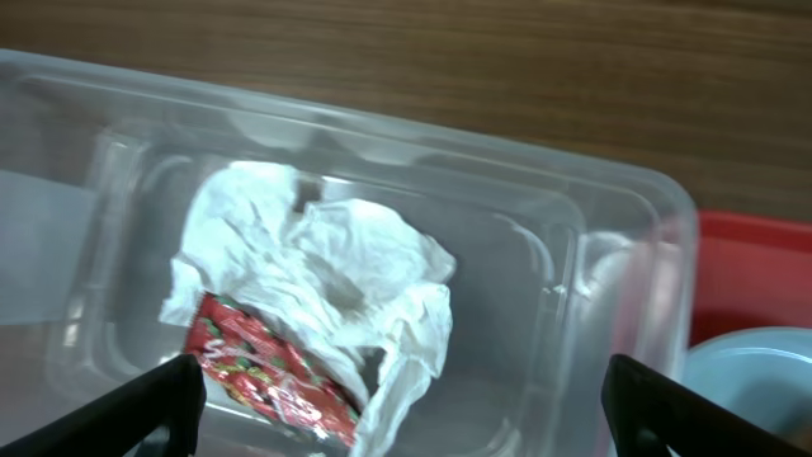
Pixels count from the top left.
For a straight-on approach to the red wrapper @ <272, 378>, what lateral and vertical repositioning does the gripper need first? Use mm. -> 78mm left / 113mm down
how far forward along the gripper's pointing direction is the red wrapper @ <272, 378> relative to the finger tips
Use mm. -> 107mm
